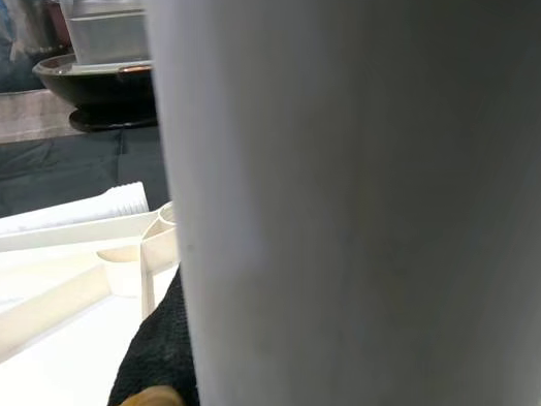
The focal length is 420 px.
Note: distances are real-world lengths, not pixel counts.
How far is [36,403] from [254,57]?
28.7cm

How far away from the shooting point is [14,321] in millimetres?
291

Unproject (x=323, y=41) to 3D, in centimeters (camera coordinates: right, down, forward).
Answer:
(0.5, -1.6, 4.1)

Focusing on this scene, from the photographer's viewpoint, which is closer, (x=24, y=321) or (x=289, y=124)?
(x=289, y=124)

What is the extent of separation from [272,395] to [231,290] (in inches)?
0.70

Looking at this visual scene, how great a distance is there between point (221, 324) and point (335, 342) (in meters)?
0.02

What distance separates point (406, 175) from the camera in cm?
4.5

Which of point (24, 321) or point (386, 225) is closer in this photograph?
point (386, 225)

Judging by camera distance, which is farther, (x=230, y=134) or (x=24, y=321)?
(x=24, y=321)

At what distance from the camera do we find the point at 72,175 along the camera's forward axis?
1.876 ft

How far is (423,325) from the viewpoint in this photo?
0.05m

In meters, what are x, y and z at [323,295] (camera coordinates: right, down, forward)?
(0.007, 0.012, 0.052)

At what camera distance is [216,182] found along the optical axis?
5.0cm

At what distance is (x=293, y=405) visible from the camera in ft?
0.20

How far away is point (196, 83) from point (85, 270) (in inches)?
12.09

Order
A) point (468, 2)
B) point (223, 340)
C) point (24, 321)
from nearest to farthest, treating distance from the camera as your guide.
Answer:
point (468, 2) < point (223, 340) < point (24, 321)

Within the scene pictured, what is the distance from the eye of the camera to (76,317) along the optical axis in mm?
308

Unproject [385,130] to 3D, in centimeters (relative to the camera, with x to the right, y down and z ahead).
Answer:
(1.2, -0.8, 4.3)

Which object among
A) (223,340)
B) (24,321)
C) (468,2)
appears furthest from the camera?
(24,321)

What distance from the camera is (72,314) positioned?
309 mm

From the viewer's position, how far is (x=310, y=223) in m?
0.05

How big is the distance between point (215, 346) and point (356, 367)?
0.82 inches
